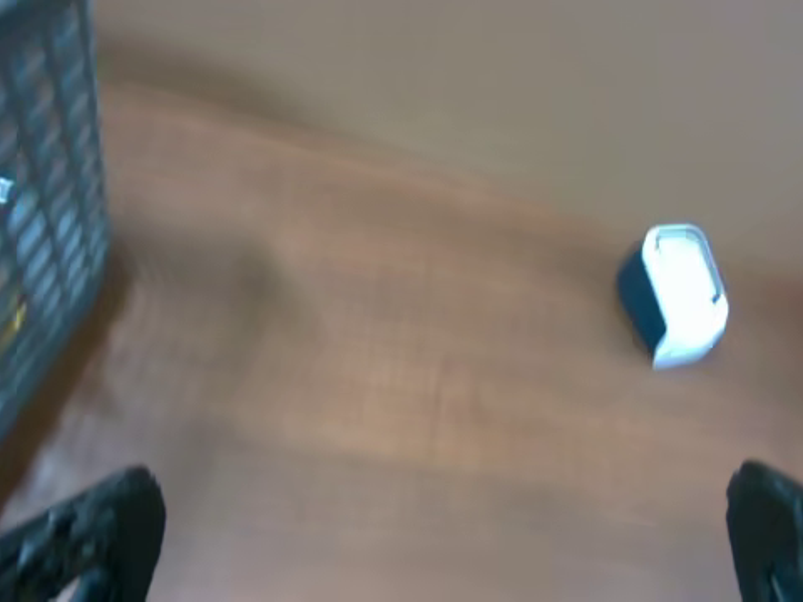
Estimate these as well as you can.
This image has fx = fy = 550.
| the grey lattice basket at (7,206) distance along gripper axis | 198 mm |
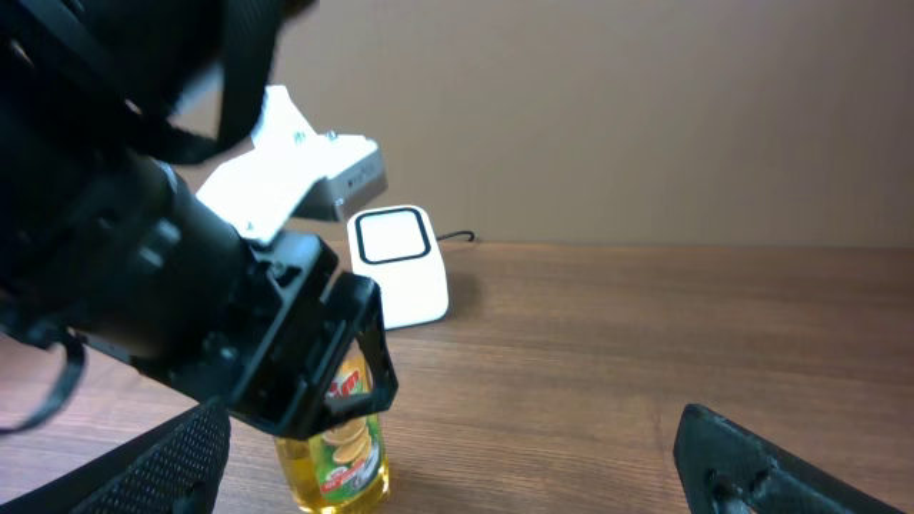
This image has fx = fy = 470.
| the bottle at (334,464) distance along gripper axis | 101 mm |
